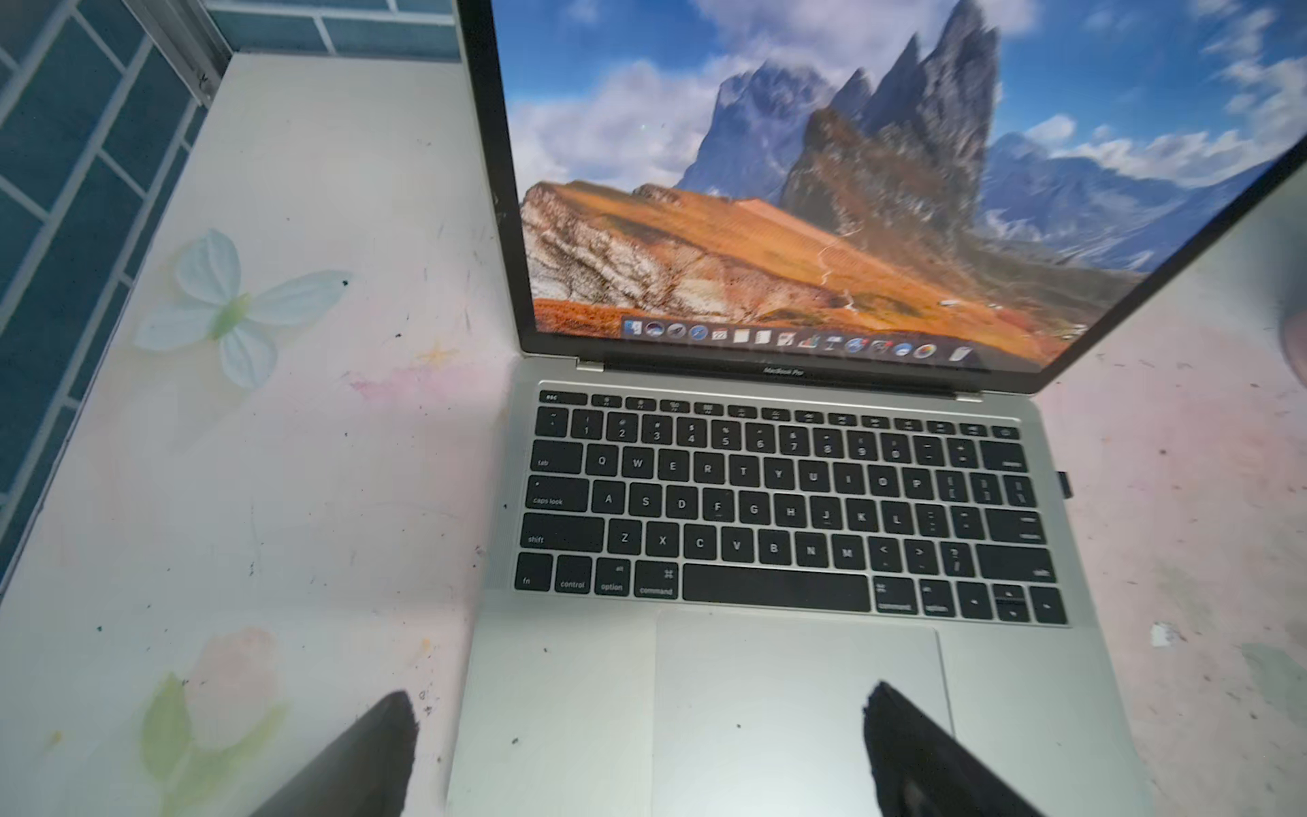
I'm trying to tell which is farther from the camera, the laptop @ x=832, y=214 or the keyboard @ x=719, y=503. the keyboard
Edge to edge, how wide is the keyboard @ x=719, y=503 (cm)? 10.1 cm
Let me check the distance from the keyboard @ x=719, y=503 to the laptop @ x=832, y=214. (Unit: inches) 5.3 in
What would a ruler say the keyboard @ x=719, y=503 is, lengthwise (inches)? 11.0 in
